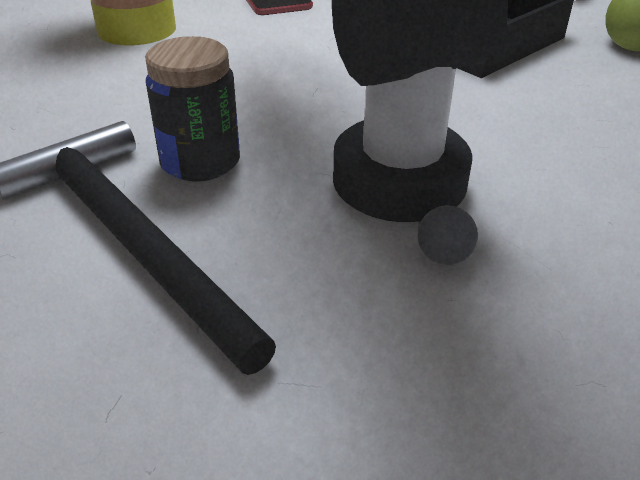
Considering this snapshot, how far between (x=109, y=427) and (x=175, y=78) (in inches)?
9.56

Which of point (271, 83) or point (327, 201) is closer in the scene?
point (327, 201)

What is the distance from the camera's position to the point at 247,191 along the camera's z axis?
0.52m

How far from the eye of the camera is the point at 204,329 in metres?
0.39

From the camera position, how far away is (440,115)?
46.4cm

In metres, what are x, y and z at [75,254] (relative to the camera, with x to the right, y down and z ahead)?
(-0.169, 0.010, 0.461)

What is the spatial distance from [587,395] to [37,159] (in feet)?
1.36

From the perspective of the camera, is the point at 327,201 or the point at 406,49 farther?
the point at 327,201

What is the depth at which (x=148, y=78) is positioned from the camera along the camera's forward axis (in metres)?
0.49

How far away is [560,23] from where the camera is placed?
2.396ft

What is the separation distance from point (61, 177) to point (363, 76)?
245 millimetres

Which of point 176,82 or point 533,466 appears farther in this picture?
point 176,82

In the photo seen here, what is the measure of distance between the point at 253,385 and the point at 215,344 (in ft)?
0.11

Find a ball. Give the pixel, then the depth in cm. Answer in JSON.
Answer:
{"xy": [447, 235], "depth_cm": 42.8}

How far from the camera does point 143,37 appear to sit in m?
0.73

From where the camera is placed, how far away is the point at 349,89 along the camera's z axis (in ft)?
2.14

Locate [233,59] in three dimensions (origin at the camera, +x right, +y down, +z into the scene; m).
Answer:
(-0.091, -0.190, 0.704)

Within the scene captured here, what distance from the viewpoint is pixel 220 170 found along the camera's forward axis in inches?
20.63

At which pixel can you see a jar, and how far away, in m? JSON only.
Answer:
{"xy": [193, 107], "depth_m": 0.482}
